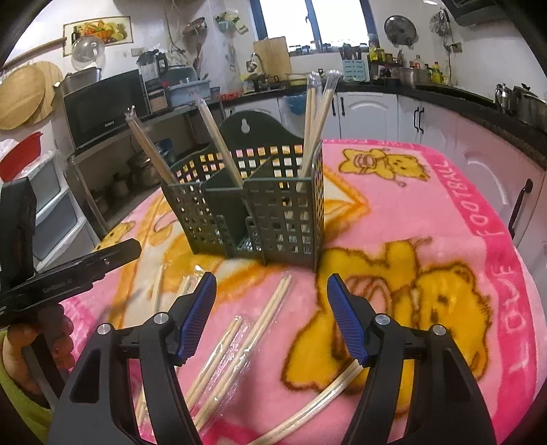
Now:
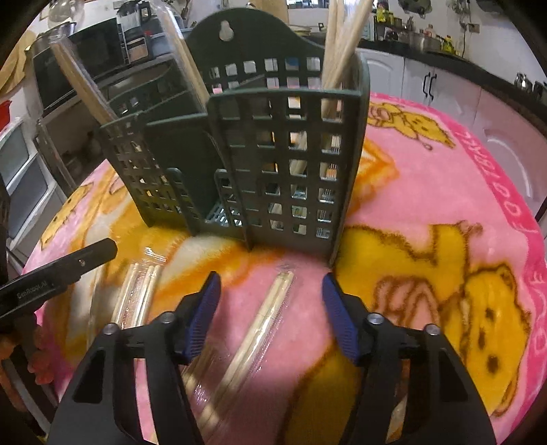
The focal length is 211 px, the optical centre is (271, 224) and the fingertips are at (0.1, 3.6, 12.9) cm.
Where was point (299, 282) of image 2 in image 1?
[295, 281]
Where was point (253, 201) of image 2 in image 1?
[267, 234]
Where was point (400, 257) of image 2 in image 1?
[360, 263]
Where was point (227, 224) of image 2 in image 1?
[251, 249]
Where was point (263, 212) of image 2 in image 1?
[273, 240]
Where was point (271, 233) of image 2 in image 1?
[279, 254]
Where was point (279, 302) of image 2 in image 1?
[283, 292]
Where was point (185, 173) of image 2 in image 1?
[226, 218]
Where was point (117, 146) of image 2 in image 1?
[178, 198]
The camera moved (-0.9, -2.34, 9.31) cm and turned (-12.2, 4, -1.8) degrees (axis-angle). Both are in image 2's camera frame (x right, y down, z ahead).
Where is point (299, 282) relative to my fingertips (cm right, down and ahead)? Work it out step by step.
Match in image 1: (295, 281)
Lens distortion: small
Corrected for the turn = (295, 281) rotated by (12.2, -4, 1.8) degrees = (279, 235)
Parallax in y = 235 − 282 = -47 px
Pixels from centre = 235 − 224 = 11 px
Depth = (focal length × move down − pixels from centre × move ahead) ÷ parallax = (211 × (-2.34) − 11 × 9.31) ÷ (-47) = (-493.74 − 102.41) ÷ (-47) = -596.15 ÷ (-47) = 12.7 cm
Right of the camera = (x − centre x) × depth ÷ focal length = (299 − 271) × 12.7 ÷ 211 = 1.7 cm
Down from the camera = (y − centre y) × depth ÷ focal length = (282 − 224) × 12.7 ÷ 211 = 3.5 cm
From the fingertips = (right, down, depth) − fingertips = (1.7, 3.5, 12.7) − (0.1, 3.6, 12.9) = (1.6, -0.1, -0.2) cm
Between the fingers? yes
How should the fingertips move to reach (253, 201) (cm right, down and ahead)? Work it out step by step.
Match in image 1: (267, 234)
Lens distortion: small
Corrected for the turn = (267, 234) rotated by (12.2, -4, 1.8) degrees = (252, 188)
Parallax in y = 188 − 201 = -13 px
Pixels from centre = 188 − 224 = -36 px
Depth = (focal length × move down − pixels from centre × move ahead) ÷ parallax = (211 × (-2.34) − (-36) × 9.31) ÷ (-13) = (-493.74 − (-335.16)) ÷ (-13) = -158.58 ÷ (-13) = 12.2 cm
Right of the camera = (x − centre x) × depth ÷ focal length = (253 − 271) × 12.2 ÷ 211 = -1.0 cm
Down from the camera = (y − centre y) × depth ÷ focal length = (201 − 224) × 12.2 ÷ 211 = -1.3 cm
From the fingertips = (right, down, depth) − fingertips = (-1.0, -1.3, 12.2) − (0.1, 3.6, 12.9) = (-1.1, -4.9, -0.7) cm
Between the fingers? no
